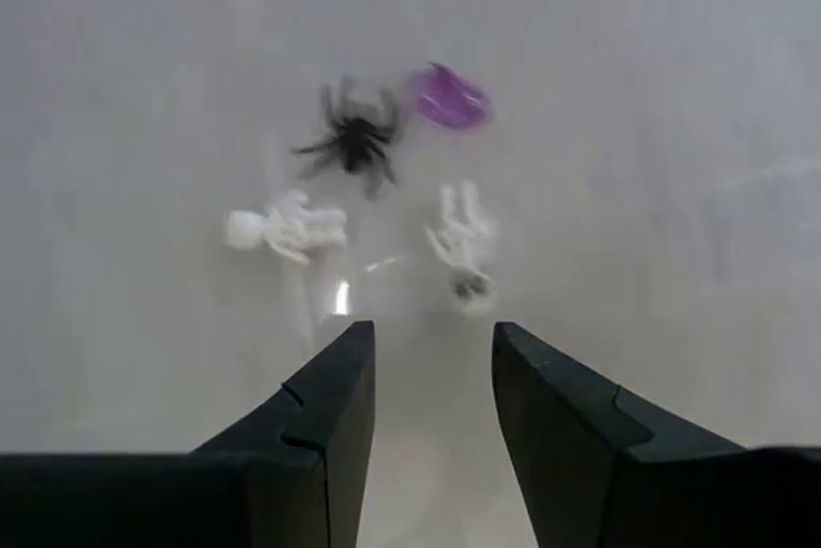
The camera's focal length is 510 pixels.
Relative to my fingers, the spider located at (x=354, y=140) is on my left.
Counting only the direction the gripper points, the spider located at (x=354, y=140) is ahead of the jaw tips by 2.3in.
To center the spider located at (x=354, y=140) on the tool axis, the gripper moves 0.9in left and 1.5in up.
